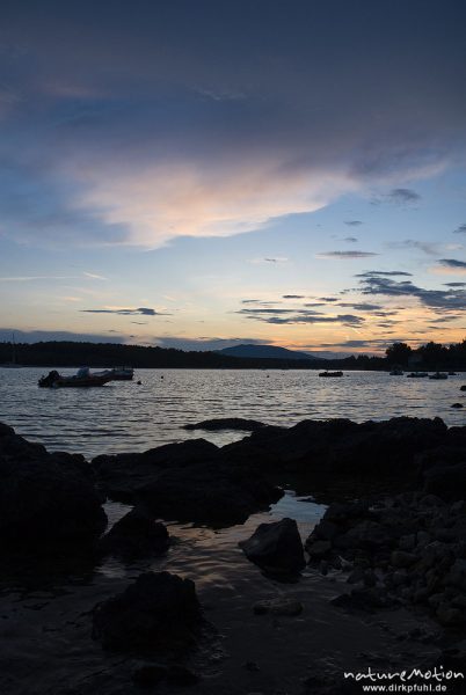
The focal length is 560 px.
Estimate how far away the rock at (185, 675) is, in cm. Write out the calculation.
Opposite edges: (166, 673), (199, 679)
Actual size ≈ 38.0 cm
Size in pixels = √((199 − 166)² + (679 − 673)²) = 34 px
Distance from the camera = focal length × actual size ÷ size in pixels = 560 × 38.0 ÷ 34 = 625.9 cm
